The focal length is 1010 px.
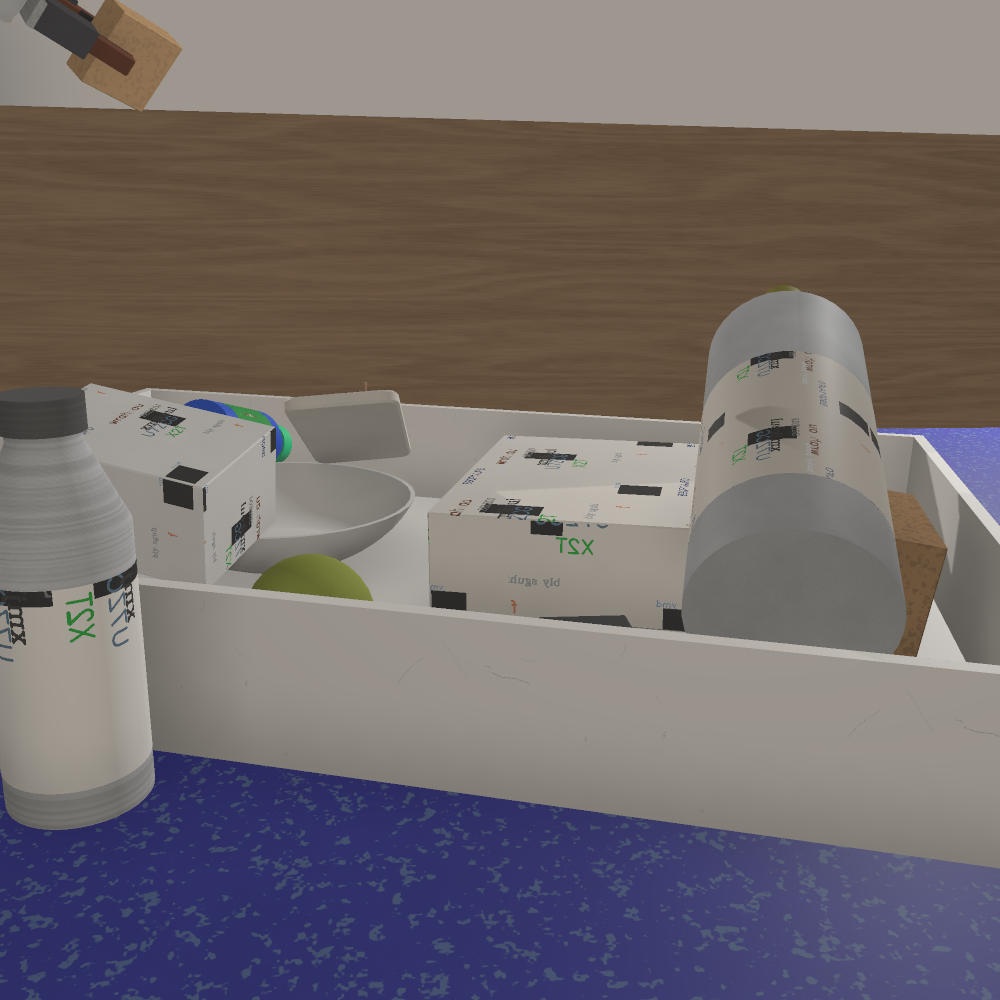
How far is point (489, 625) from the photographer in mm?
381

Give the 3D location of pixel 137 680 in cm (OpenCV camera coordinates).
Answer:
(-13.7, 6.8, 38.4)

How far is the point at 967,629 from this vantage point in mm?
526

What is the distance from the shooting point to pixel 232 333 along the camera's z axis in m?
1.13

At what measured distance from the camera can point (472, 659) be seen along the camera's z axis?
387mm

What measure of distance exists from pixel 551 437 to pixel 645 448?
7.3cm

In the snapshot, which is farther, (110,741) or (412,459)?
(412,459)

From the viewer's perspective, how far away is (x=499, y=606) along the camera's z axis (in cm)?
56.4

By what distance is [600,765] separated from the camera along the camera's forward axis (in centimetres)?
38.7

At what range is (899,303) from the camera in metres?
1.22

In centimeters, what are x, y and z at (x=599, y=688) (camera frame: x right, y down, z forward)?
(3.7, 7.0, 37.8)

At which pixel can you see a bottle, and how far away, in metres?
[67, 623], 0.355 metres

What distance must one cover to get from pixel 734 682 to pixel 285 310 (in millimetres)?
874

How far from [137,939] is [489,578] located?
0.28 metres

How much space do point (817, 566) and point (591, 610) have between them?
0.580 feet

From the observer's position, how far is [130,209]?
1.08 metres

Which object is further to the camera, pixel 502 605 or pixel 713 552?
pixel 502 605
